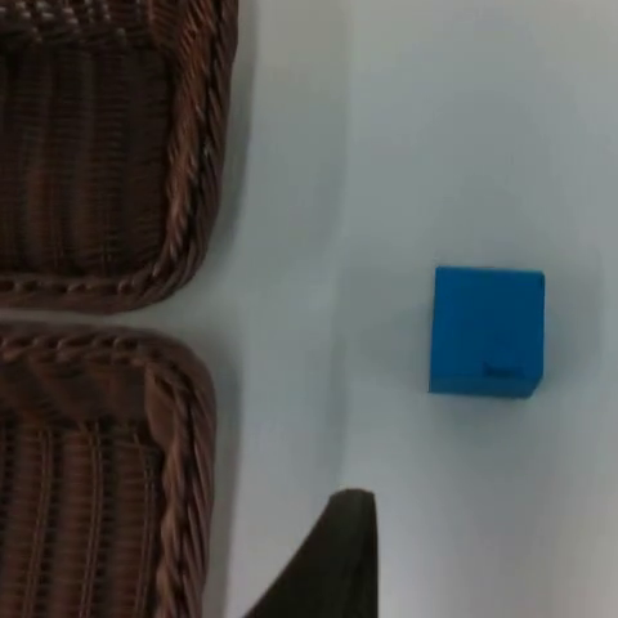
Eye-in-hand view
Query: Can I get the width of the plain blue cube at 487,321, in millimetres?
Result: 48
